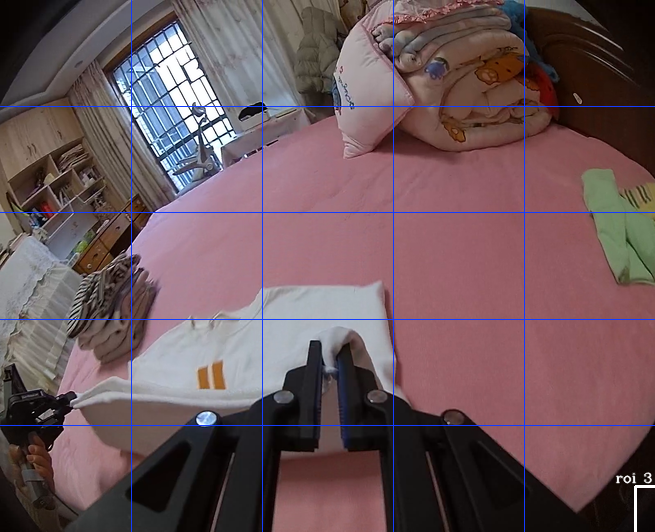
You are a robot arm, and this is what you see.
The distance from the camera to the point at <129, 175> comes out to 69.9 inches.
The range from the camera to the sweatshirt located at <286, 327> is 13.9 inches.
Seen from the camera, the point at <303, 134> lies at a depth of 46.9 inches.
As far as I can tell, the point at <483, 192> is 16.2 inches from the camera.
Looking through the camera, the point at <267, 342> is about 13.6 inches away.
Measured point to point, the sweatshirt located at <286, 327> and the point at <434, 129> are 24.0 inches apart.
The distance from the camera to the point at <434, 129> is 21.0 inches.
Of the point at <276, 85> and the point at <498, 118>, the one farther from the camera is the point at <276, 85>.
